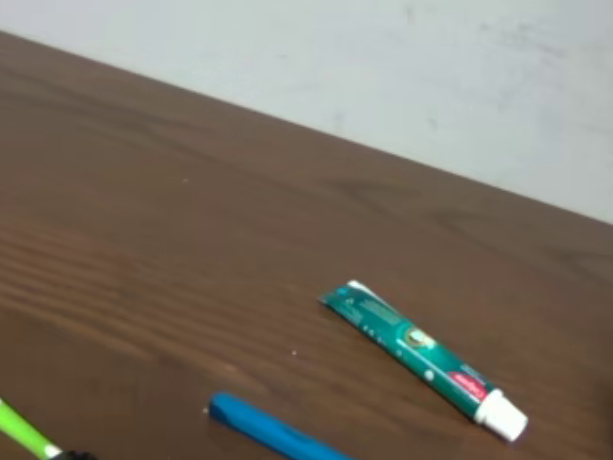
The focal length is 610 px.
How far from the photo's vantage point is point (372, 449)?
30.4cm

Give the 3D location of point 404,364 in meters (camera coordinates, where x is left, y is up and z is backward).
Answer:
(-0.059, -0.080, -0.355)

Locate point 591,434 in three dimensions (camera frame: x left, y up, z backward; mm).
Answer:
(-170, -123, -342)

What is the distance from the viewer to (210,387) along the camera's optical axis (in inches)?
12.51

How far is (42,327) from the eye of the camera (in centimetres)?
32.9

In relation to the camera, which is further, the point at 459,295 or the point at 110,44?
the point at 110,44

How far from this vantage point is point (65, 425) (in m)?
0.283

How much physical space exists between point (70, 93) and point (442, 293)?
365 millimetres

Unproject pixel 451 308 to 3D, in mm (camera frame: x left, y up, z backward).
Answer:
(-102, -55, -419)

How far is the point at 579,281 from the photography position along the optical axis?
19.28 inches

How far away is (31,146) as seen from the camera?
0.477 metres

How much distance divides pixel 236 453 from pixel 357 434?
63mm

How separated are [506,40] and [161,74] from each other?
13.04 inches

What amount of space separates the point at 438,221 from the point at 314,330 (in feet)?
0.653

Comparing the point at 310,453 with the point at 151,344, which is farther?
the point at 151,344

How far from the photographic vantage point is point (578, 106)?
55.3cm

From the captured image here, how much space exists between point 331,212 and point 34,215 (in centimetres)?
20.8

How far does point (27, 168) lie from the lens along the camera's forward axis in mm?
450

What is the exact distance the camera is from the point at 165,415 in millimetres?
298

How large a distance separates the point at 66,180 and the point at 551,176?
1.423ft

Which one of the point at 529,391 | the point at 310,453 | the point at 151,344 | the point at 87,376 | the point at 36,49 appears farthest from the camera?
the point at 36,49

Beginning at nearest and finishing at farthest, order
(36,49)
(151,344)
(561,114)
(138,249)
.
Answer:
(151,344), (138,249), (561,114), (36,49)
